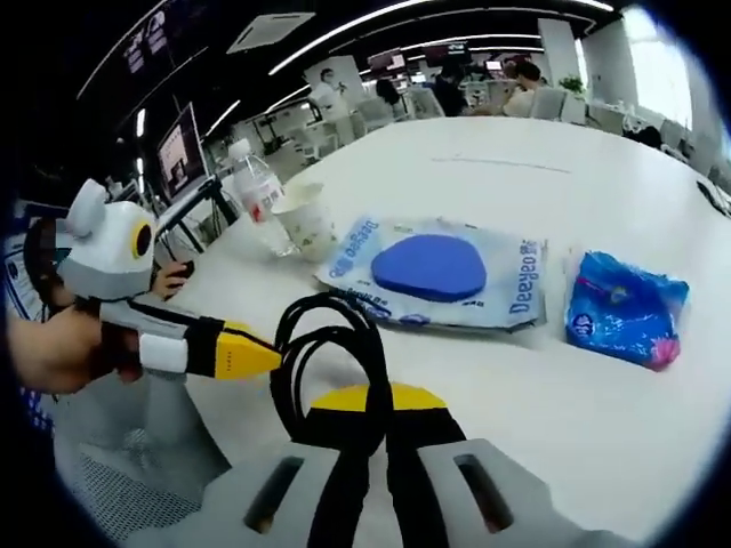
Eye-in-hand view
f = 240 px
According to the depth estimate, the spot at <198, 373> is 10.8 centimetres from the camera.
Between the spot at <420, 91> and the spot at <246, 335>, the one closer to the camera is the spot at <246, 335>.
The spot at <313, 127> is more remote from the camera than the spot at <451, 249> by 289.7 centimetres.
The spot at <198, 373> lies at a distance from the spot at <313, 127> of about 394.9 centimetres.
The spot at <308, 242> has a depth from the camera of 27.3 centimetres.
